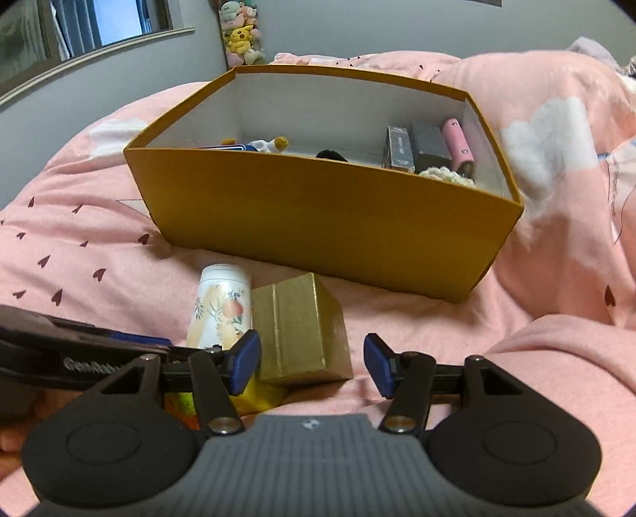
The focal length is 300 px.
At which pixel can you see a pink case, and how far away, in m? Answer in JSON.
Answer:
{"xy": [458, 144], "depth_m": 0.256}

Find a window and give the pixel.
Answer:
(87, 31)

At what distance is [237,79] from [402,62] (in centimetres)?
50.0

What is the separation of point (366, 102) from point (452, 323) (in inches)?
10.35

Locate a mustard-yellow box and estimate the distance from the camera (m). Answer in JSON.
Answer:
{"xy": [318, 207], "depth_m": 0.188}

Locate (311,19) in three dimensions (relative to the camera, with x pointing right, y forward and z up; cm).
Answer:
(-1.8, 140.0, 158.0)

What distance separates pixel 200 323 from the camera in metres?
0.200

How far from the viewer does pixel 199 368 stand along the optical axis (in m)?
0.084

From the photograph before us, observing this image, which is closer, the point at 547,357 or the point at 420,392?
the point at 420,392

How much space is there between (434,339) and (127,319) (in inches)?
8.80

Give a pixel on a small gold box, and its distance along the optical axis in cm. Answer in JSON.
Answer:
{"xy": [298, 325], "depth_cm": 14.2}

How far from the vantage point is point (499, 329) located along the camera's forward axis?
0.200 m

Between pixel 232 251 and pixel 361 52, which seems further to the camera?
pixel 361 52

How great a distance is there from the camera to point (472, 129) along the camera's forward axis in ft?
0.815

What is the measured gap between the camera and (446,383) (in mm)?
78

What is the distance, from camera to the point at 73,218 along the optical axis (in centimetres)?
21.8

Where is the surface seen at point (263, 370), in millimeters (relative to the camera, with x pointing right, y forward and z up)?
(-25, 139, -50)

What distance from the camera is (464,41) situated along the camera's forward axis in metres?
1.226

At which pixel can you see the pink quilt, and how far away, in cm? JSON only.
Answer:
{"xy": [557, 278], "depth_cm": 16.3}

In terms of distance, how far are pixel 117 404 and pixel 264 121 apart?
387 millimetres

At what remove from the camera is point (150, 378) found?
71 mm

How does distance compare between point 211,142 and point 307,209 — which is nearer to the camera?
point 307,209
